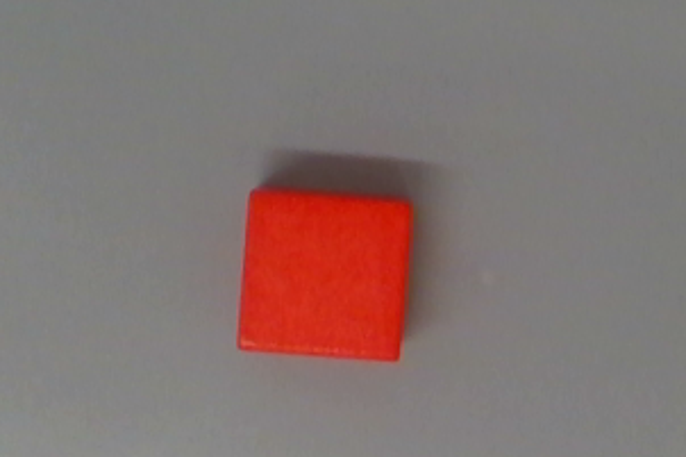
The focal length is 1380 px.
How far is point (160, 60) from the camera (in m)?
0.389
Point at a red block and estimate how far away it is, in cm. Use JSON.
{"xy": [325, 258], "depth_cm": 37.5}
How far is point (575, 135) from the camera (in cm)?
39.5
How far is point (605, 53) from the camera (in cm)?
39.3
